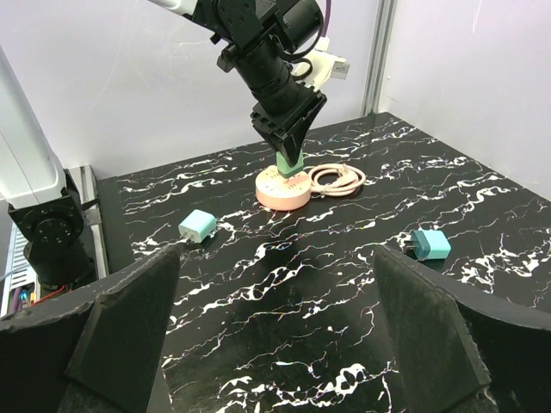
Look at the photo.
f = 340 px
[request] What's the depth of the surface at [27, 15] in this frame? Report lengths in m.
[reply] 0.528
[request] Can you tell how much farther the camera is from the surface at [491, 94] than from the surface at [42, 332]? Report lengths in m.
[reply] 0.583
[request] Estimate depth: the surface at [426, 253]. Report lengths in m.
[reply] 0.488
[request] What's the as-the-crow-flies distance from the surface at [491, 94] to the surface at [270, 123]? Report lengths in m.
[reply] 0.467
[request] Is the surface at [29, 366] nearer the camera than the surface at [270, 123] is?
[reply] Yes
